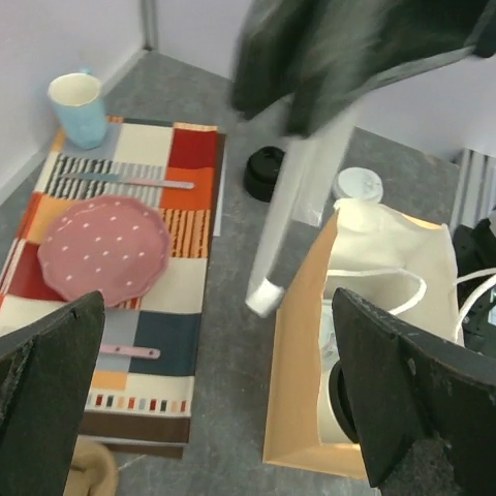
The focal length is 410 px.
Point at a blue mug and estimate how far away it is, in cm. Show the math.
Location: (74, 93)
Endpoints: (71, 74), (85, 148)
Size in the image = sqrt((85 - 71)**2 + (148 - 74)**2) = 75 px
Real size ~ 12.3 cm
Depth = focal length * real size / size in the image = 410 * 12.3 / 75 = 67.2 cm
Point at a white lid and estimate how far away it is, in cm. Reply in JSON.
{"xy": [359, 183], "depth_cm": 72.5}
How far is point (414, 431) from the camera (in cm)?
8.6
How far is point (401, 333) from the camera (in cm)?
10.1
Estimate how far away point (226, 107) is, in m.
0.829
